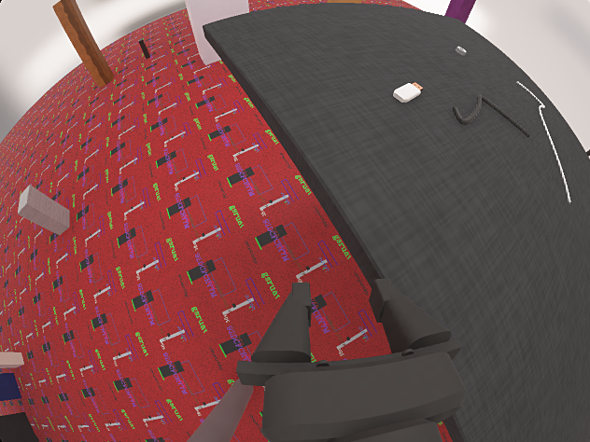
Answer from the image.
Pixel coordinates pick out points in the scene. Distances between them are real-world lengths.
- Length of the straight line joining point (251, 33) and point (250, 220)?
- Just about 84.6 centimeters.
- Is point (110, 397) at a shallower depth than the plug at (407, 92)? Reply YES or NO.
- NO
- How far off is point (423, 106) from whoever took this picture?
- Close to 19.7 centimeters.
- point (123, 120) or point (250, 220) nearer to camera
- Point (250, 220) is nearer.
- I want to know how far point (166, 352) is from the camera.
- Maybe 80.7 centimeters.
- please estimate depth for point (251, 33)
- The camera is 25.0 centimeters from point (251, 33).
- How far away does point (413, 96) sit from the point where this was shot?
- The camera is 19.4 centimeters from point (413, 96).
